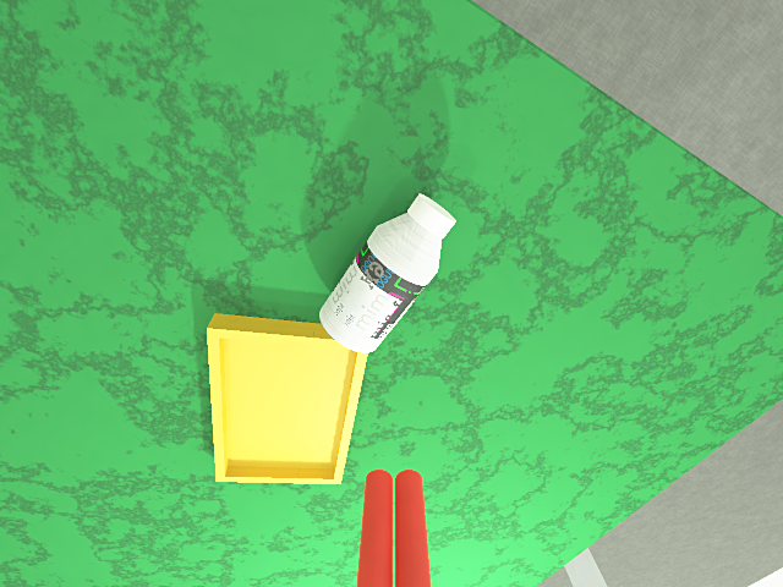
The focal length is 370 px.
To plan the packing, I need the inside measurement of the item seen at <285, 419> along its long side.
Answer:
Approx. 172mm
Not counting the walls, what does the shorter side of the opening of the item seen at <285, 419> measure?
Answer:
Approx. 107mm
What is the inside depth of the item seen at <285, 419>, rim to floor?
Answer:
Approx. 12mm
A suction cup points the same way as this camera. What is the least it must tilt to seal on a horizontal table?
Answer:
Approx. 31°
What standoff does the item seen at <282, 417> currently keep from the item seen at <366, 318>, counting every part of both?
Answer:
Approx. 9mm
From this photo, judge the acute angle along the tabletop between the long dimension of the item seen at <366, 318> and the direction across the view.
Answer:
Approx. 56°
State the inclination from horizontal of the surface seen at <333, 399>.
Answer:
Approx. 0°
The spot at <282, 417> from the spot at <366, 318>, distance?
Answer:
Approx. 165mm
